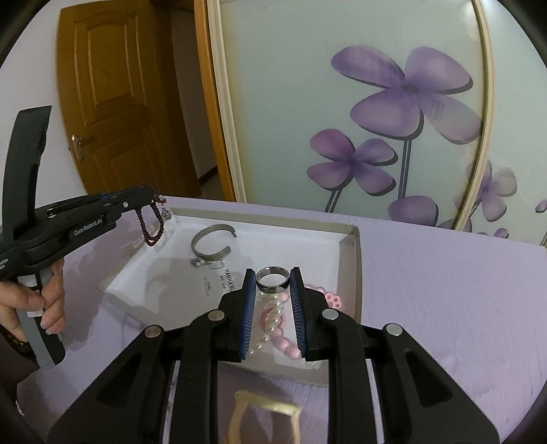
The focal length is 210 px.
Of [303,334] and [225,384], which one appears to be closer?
[303,334]

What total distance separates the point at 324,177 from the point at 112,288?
61.9cm

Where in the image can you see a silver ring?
(272, 278)

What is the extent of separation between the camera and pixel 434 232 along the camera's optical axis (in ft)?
0.856

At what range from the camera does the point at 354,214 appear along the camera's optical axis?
26.96 inches

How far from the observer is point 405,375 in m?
0.040

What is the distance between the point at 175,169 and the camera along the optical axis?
5.366ft

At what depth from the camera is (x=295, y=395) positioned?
12.8 cm

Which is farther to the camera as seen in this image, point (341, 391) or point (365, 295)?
point (365, 295)

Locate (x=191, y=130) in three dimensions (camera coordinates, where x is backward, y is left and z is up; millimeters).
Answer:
(-1811, 795, 895)

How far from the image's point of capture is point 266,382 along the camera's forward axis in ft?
0.460

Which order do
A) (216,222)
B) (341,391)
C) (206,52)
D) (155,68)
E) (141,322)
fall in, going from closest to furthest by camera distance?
(341,391), (141,322), (216,222), (206,52), (155,68)

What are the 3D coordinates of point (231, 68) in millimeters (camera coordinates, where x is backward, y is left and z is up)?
(-508, 127, 466)

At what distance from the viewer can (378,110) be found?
46.1 cm

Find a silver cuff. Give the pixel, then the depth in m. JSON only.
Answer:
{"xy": [210, 244], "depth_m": 0.286}

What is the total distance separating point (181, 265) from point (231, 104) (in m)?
0.536

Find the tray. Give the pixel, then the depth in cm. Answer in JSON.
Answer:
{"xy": [349, 246], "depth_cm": 25.6}

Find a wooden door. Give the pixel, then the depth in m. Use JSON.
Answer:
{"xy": [113, 102], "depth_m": 0.906}

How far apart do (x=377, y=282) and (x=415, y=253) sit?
0.082 meters

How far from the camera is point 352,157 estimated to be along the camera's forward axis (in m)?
0.573

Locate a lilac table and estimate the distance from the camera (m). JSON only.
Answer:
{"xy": [444, 290], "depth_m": 0.179}

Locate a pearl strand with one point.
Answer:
(272, 321)

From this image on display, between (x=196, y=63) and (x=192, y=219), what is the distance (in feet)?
7.203
